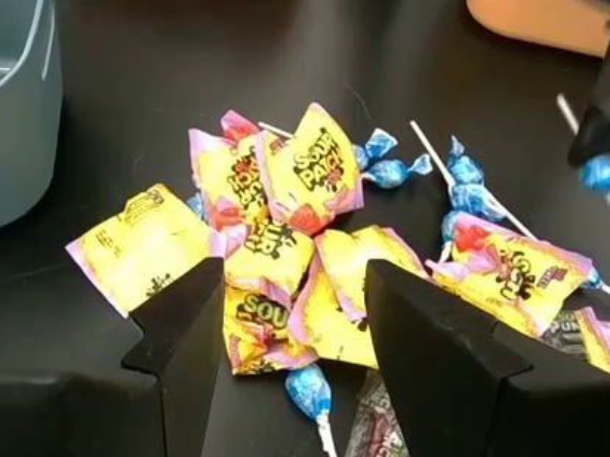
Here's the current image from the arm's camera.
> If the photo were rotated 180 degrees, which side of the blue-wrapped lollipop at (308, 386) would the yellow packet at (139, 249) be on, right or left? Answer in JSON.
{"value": "right"}
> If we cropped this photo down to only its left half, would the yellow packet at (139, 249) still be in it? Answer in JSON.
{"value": "yes"}
